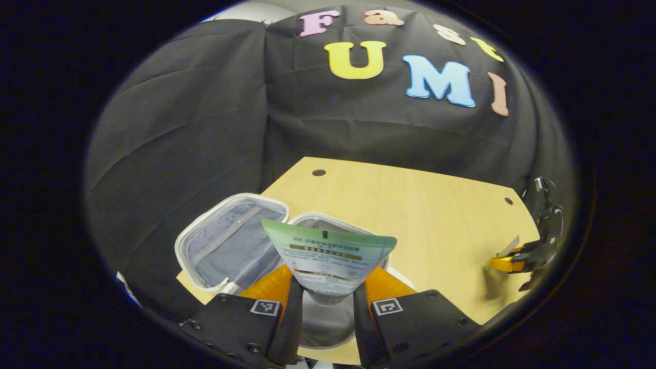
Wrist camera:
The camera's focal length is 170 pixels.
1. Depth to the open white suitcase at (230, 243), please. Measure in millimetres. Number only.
350
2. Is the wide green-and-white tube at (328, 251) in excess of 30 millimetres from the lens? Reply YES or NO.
YES
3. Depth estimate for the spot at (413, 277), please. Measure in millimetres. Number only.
299
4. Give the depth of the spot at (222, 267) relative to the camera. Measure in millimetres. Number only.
277
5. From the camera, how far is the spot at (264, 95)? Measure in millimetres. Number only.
1028
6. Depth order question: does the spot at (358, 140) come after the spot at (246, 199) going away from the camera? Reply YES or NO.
YES
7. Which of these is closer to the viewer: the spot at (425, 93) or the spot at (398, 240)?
spot at (398, 240)
